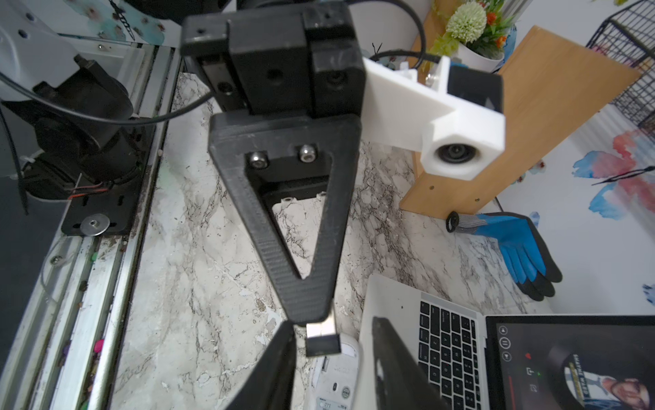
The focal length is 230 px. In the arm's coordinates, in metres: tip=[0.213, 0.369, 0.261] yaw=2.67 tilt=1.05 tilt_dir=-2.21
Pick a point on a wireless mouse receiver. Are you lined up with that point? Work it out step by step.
Wireless mouse receiver: at (321, 339)
Spot straight below the gripper: (330, 334)
Error right in the picture: about -0.007 m
Error up in the picture: about -0.002 m
Picture right, in the arm's axes = (cos(yaw), sin(yaw)) = (cos(2.67), sin(2.67)) = (-0.891, 0.454)
Picture up, in the arm's axes = (-sin(yaw), cos(yaw)) = (-0.454, -0.891)
Move = error right * picture right + error up * picture up = -0.007 * (-0.891, 0.454) + (-0.002) * (-0.454, -0.891) = (0.007, -0.001) m
Target = tip + move = (0.213, 0.369) + (0.007, -0.001) = (0.220, 0.368) m
Distance to move = sqrt(0.007^2 + (-0.001)^2) = 0.007 m
Lined up (within 0.02 m)? 0.007 < 0.02, so yes
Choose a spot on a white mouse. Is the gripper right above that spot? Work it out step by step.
White mouse: at (336, 383)
Spot straight below the gripper: (330, 334)
Error right in the picture: about 0.073 m
Error up in the picture: about -0.030 m
Picture right, in the arm's axes = (cos(yaw), sin(yaw)) = (cos(2.67), sin(2.67)) = (-0.891, 0.454)
Picture up, in the arm's axes = (-sin(yaw), cos(yaw)) = (-0.454, -0.891)
Move = error right * picture right + error up * picture up = 0.073 * (-0.891, 0.454) + (-0.030) * (-0.454, -0.891) = (-0.051, 0.060) m
Target = tip + move = (0.213, 0.369) + (-0.051, 0.060) = (0.162, 0.429) m
Distance to move = sqrt((-0.051)^2 + 0.060^2) = 0.079 m
Lined up (within 0.02 m)? 0.079 >= 0.02, so no
